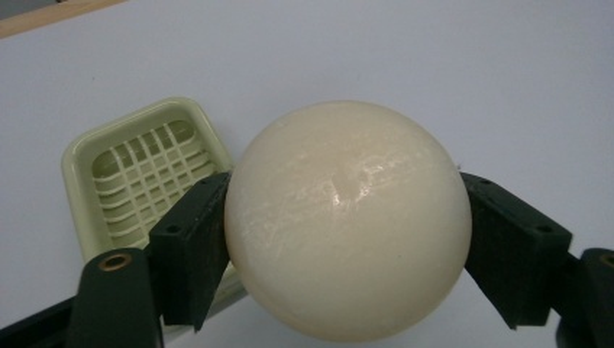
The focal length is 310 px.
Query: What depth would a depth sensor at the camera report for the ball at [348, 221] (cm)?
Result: 6.9 centimetres.
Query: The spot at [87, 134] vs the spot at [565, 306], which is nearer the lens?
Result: The spot at [565, 306].
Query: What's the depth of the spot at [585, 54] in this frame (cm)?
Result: 25.8 centimetres.
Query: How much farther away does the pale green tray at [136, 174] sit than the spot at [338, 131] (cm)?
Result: 11.3 centimetres.
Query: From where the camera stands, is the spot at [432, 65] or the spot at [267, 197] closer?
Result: The spot at [267, 197].
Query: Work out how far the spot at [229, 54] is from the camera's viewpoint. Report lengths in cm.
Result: 26.3 centimetres.
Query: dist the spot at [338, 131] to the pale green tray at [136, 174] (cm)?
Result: 15.9 centimetres.
